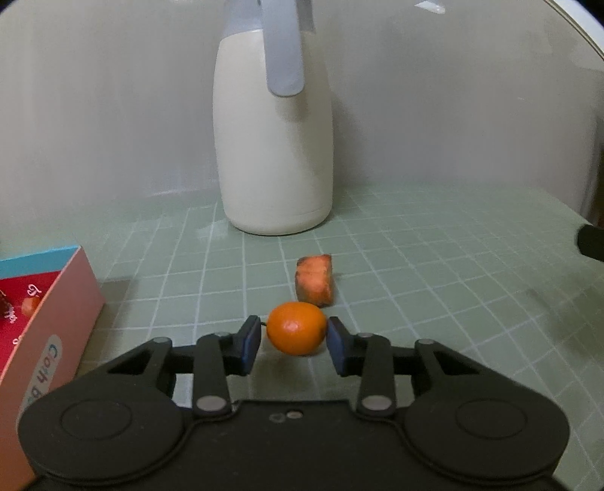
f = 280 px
The picture puts the surface at <205, 226> at a depth of 34 cm.
From the surface at <230, 200> to the surface at <384, 299> it is 20 cm.
The picture puts the surface at <230, 200> at a depth of 31 cm.
Of the two, the surface at <135, 39> and the surface at <479, 309>, the one nearest the camera is the surface at <479, 309>.
Measured point to point, the surface at <135, 39> and the surface at <439, 157> are 55 cm apart.
distance from the surface at <103, 271> to the surface at <479, 309> is roughly 36 cm
Relative to the camera, the surface at <439, 157> sits at a depth of 45 cm.
